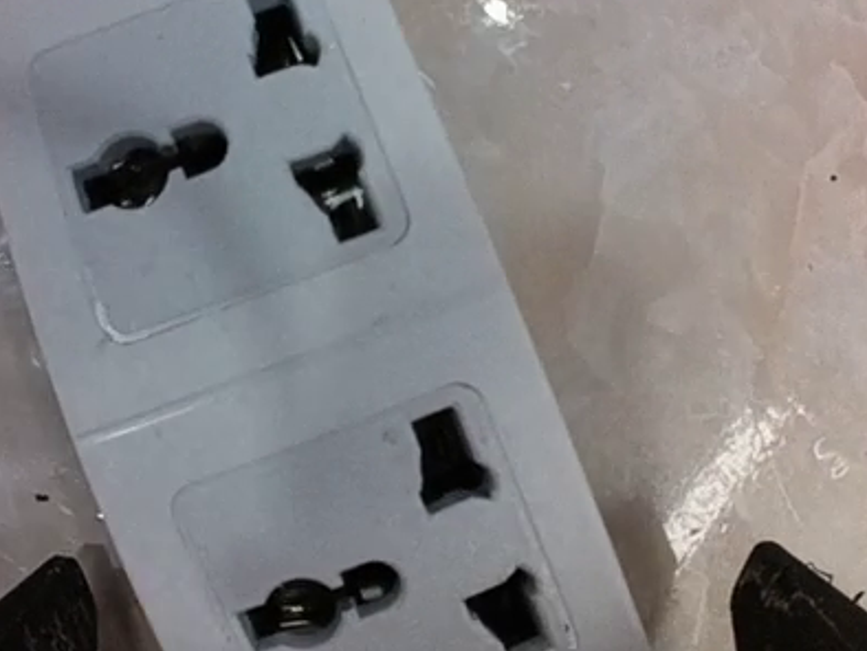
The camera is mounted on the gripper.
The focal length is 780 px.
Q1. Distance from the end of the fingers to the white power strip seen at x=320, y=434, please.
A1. ~33 mm

